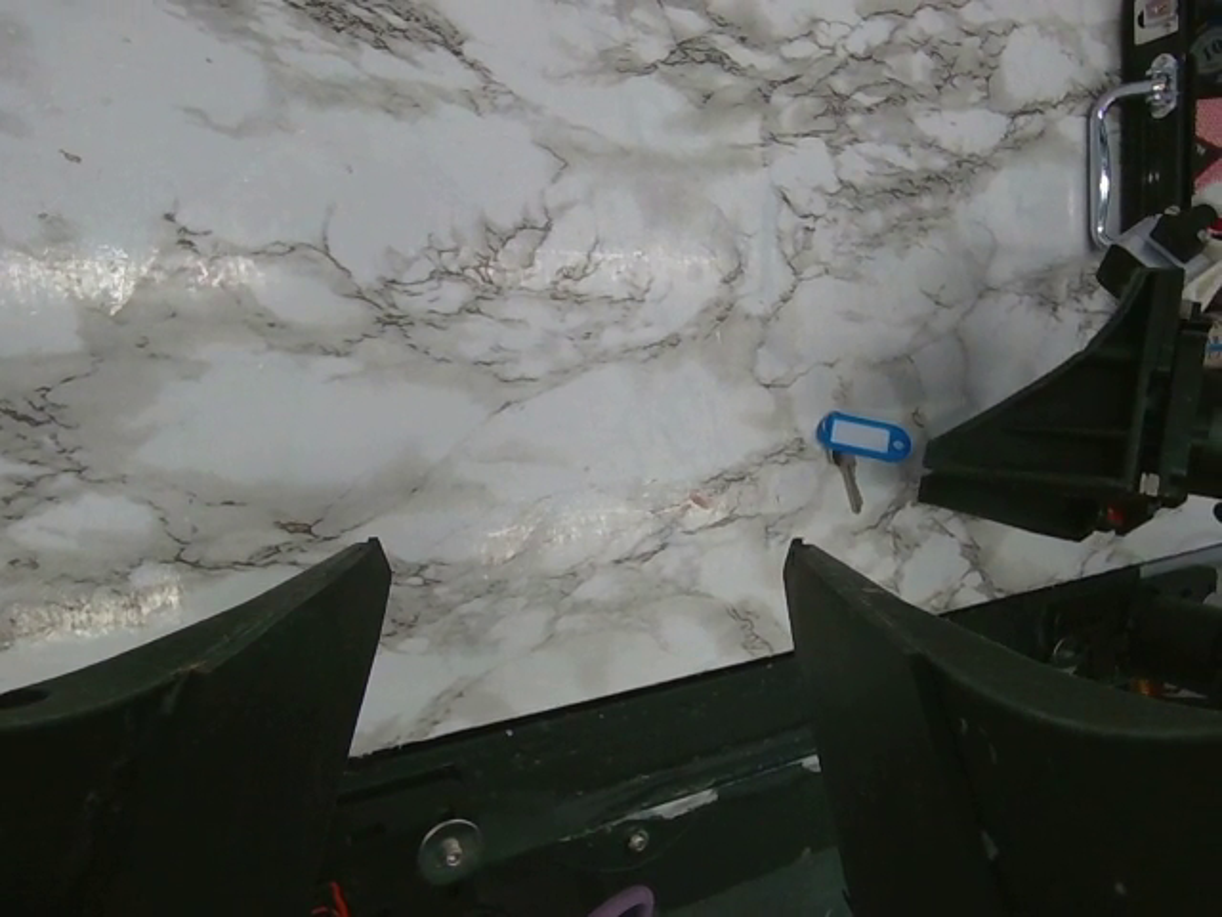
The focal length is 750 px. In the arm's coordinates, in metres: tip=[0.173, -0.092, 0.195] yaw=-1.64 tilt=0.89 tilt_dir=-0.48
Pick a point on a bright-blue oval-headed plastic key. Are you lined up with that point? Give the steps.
Bright-blue oval-headed plastic key: at (842, 430)
Where the gripper would land if lowered straight down: (406, 479)
Gap right in the image ~ 0.230 m
Gap up in the image ~ 0.016 m
Image right, in the arm's axes = (cos(yaw), sin(yaw)) = (cos(-1.64), sin(-1.64)) = (-0.069, -0.998)
Image up, in the arm's axes = (-sin(yaw), cos(yaw)) = (0.998, -0.069)
Move = gap right * image right + gap up * image up = 0.230 * (-0.069, -0.998) + 0.016 * (0.998, -0.069) = (0.000, -0.231) m
Target = tip + move = (0.173, -0.092) + (0.000, -0.231) = (0.173, -0.323) m
Length of the move = sqrt(0.000**2 + (-0.231)**2) = 0.231 m
Lined up (within 0.02 m)? 0.231 >= 0.02, so no
